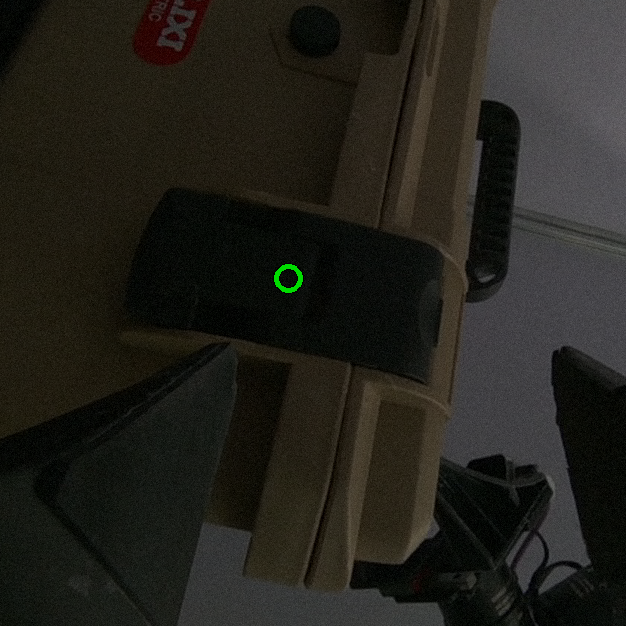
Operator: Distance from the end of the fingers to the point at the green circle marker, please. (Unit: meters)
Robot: 0.059
